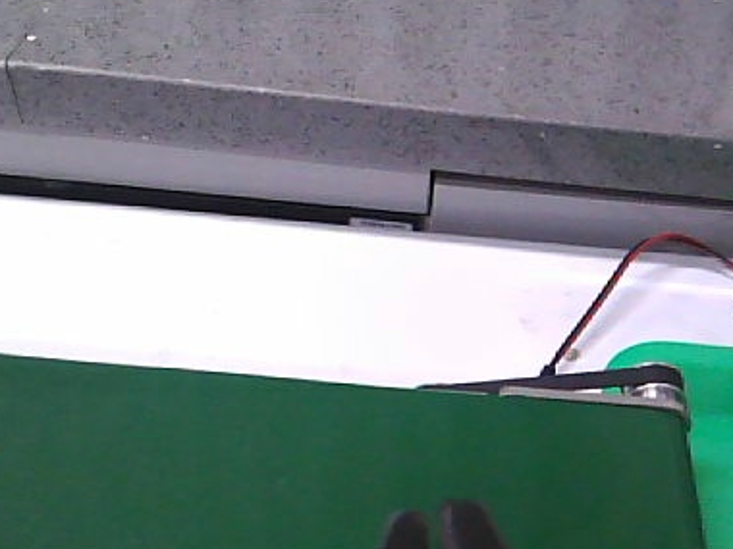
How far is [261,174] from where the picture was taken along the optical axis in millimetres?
566

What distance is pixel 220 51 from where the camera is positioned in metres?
0.534

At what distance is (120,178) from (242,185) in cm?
7.2

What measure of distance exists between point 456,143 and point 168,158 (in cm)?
17.1

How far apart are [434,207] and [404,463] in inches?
9.30

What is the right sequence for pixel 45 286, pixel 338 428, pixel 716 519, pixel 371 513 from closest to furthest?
pixel 371 513 < pixel 338 428 < pixel 716 519 < pixel 45 286

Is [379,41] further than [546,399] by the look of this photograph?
Yes

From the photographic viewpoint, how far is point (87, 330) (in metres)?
0.502

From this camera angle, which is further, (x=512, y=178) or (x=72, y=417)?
(x=512, y=178)

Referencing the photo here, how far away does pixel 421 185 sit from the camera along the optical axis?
557 mm

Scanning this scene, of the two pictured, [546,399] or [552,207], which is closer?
[546,399]

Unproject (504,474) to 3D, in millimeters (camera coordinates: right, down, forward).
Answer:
(52, 76, 356)

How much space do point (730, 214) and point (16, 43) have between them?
40.4 centimetres

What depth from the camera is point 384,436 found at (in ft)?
1.209

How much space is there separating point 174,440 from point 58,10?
30.4cm

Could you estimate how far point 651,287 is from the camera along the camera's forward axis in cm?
53.9

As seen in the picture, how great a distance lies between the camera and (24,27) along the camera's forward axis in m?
0.542

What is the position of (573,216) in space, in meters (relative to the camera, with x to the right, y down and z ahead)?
(0.122, -0.034, 0.555)

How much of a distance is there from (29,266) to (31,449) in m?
0.199

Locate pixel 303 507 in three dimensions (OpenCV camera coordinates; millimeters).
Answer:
(-23, 85, 343)

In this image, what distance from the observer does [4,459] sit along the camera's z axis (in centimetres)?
35.6

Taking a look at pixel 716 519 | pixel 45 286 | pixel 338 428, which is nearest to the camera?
pixel 338 428

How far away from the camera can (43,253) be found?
54.5 centimetres
